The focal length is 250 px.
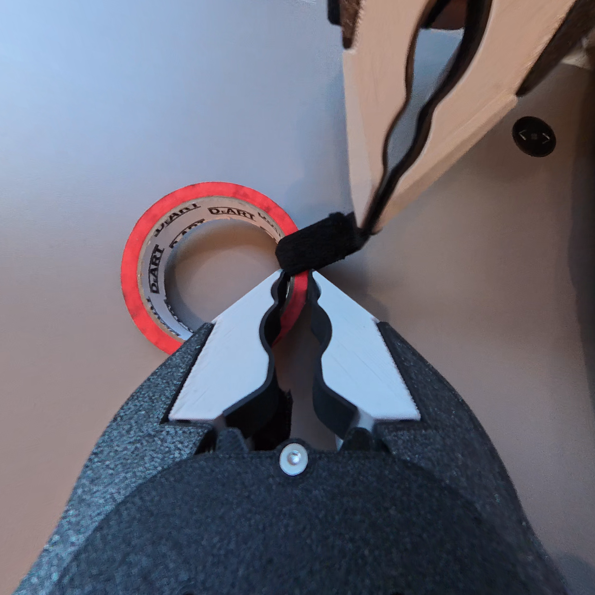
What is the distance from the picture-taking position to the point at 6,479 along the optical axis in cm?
13.6

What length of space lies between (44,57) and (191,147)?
0.125 metres

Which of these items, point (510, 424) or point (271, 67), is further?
point (271, 67)

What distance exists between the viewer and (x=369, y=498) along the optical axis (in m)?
0.046

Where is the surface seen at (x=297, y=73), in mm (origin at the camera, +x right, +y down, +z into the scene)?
(0, -170, 190)

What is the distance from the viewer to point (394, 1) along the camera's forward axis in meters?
0.077

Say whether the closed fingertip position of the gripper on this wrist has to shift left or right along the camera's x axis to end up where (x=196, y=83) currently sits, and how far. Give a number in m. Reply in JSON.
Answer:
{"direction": "left", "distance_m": 0.074}

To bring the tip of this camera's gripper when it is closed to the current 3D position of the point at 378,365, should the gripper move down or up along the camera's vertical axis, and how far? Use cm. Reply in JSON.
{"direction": "down", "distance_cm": 3.5}

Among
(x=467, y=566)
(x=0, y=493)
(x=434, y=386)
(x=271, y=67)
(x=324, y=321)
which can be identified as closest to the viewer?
(x=467, y=566)

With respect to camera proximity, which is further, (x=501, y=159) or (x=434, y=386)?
(x=501, y=159)

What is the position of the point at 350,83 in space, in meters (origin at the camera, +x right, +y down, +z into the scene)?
(0.019, -0.078, 0.091)

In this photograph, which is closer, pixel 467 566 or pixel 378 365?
pixel 467 566

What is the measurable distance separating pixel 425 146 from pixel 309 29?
0.188 meters

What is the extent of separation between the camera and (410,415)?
0.064 meters

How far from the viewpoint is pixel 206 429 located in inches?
2.41

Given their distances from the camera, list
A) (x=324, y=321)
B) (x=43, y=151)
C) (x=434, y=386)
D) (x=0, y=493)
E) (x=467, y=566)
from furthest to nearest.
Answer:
1. (x=43, y=151)
2. (x=0, y=493)
3. (x=324, y=321)
4. (x=434, y=386)
5. (x=467, y=566)

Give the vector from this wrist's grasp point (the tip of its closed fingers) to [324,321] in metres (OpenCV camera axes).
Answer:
(0.011, 0.024, -0.052)

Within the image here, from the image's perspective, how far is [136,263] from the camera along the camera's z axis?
0.132 metres

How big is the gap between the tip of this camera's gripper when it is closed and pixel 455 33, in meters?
0.249

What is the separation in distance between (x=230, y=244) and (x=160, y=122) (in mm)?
103

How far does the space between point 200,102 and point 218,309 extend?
0.498ft

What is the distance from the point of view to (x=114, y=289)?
0.512ft

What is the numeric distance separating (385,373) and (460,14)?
155mm

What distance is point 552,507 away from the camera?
0.152 metres

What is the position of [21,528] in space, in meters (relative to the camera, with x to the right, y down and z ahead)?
(-0.146, 0.122, 0.132)

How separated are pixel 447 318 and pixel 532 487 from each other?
4.43 inches

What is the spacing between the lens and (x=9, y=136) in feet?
0.546
